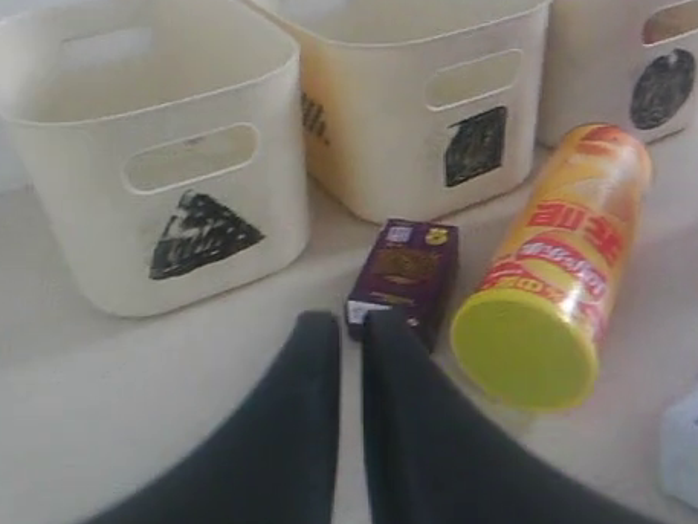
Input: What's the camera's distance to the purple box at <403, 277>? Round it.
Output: About 43 centimetres from the camera.
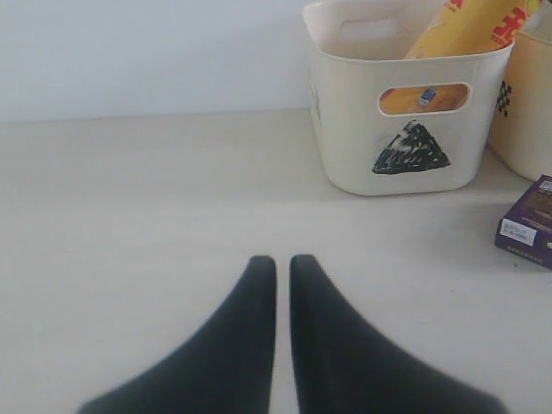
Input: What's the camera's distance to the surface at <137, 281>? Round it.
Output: About 40 centimetres from the camera.
